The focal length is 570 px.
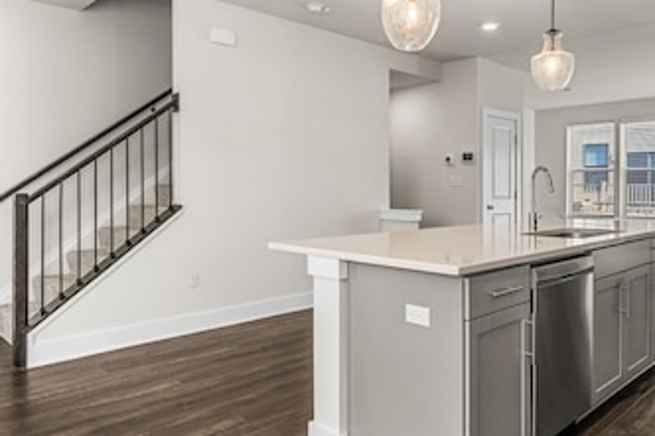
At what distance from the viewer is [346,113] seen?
572 cm

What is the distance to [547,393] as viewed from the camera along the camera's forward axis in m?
2.32

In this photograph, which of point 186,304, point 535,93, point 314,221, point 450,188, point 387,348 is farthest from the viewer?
point 535,93

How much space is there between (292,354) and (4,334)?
225 cm

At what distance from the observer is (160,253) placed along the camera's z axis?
4499 millimetres

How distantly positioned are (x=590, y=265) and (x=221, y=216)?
311 centimetres

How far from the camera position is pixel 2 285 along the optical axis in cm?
486

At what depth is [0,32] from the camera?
15.7ft

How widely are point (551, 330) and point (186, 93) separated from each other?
3358 millimetres

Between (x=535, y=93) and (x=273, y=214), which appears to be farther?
(x=535, y=93)

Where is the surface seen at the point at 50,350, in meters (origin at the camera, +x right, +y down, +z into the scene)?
(-1.80, 0.86, 3.96)

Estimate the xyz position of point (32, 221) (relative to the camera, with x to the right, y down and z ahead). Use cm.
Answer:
(-242, 3, 499)

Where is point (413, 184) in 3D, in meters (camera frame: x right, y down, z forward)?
(1.12, -0.43, 7.21)

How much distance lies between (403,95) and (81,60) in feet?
12.4

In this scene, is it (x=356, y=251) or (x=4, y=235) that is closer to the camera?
(x=356, y=251)

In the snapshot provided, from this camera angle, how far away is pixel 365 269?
2.27 m

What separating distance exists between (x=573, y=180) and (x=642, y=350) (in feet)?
26.0

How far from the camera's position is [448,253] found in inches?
85.5

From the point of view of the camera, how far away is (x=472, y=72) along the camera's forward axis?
6.51 meters

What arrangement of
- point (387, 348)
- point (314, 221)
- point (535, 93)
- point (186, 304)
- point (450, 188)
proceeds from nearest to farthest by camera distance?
point (387, 348) < point (186, 304) < point (314, 221) < point (450, 188) < point (535, 93)

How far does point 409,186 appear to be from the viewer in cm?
727

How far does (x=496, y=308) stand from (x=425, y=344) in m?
0.29

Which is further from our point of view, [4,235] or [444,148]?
[444,148]
